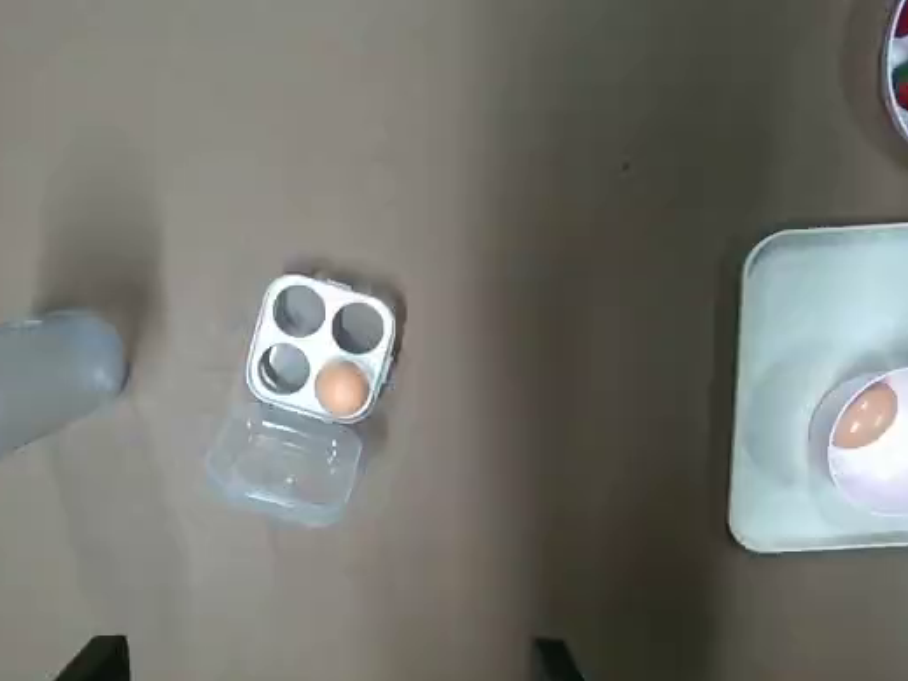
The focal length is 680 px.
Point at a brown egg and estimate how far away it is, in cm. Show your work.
Location: (870, 414)
Opposite edges: (838, 446), (893, 392)
Size in the image = √((893 - 838)² + (446 - 392)²) = 77 px
Actual size ≈ 5.9 cm
Distance = focal length · actual size / size in the image = 680 · 5.9 / 77 = 52.1 cm
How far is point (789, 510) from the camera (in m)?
0.576
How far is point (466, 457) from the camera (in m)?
0.575
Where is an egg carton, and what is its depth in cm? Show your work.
Location: (315, 322)
Opposite edges: (255, 329), (390, 369)
Size in the image = √((390 - 255)² + (369 - 329)²) = 141 px
Actual size ≈ 10.9 cm
Distance = focal length · actual size / size in the image = 680 · 10.9 / 141 = 52.6 cm
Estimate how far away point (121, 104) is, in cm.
52.0
